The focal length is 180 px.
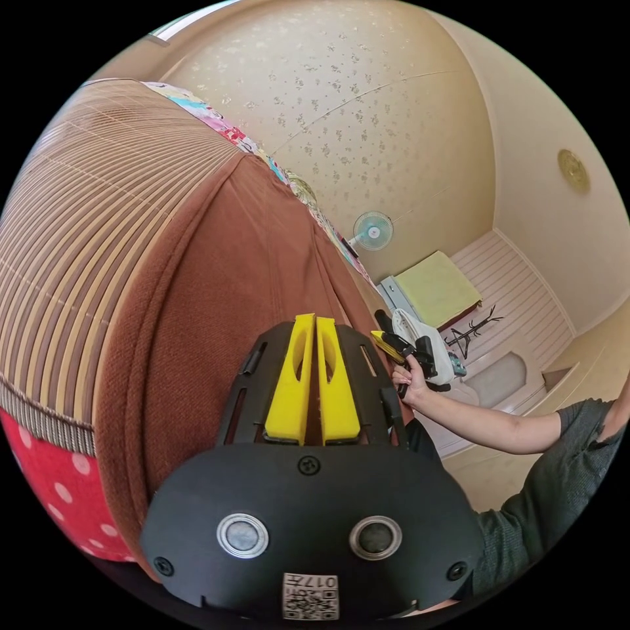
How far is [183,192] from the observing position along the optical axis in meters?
0.176

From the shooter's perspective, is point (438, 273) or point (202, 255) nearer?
point (202, 255)

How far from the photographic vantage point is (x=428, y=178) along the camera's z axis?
1.651 meters

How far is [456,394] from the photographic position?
2.329m

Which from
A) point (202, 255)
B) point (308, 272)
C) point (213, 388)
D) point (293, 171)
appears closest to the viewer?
point (213, 388)

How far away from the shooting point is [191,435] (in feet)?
0.259

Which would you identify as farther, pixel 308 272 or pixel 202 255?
pixel 308 272

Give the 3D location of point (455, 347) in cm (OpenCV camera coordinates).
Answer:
(222.9, 43.1, 250.0)

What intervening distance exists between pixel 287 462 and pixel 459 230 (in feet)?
12.229

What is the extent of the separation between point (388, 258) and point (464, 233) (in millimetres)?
1593

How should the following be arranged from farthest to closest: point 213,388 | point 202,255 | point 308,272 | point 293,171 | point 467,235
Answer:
point 467,235
point 293,171
point 308,272
point 202,255
point 213,388

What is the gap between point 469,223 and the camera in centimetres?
225.4

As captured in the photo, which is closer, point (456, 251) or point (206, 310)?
point (206, 310)

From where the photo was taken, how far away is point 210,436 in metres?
0.088

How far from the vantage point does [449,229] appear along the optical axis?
2.384 m

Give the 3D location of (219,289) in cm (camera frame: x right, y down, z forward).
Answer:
(-9.3, -3.0, 15.9)

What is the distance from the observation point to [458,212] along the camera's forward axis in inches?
82.01

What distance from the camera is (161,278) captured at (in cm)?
10.4

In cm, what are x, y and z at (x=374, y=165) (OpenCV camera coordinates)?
(61.1, -167.1, 152.1)

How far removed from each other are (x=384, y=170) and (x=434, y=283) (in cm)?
194.2

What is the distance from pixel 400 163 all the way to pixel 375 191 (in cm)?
47.8

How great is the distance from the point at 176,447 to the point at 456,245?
4.017 meters

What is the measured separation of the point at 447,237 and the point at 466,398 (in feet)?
8.806
